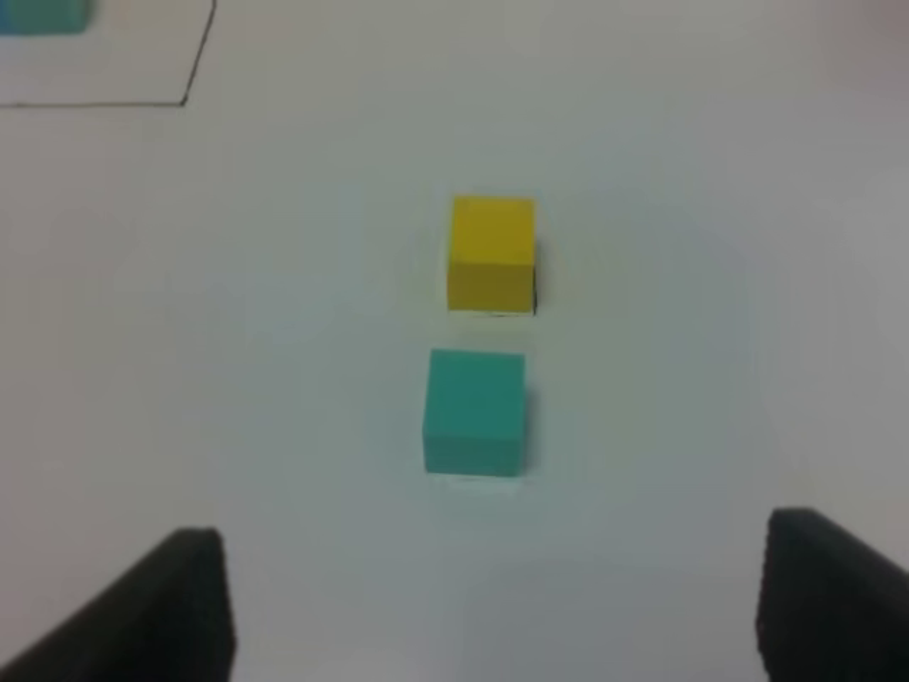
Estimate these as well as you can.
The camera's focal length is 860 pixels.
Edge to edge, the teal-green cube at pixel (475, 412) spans 1.6 inches.
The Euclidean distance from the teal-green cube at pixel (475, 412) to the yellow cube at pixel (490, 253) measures 3.3 inches.
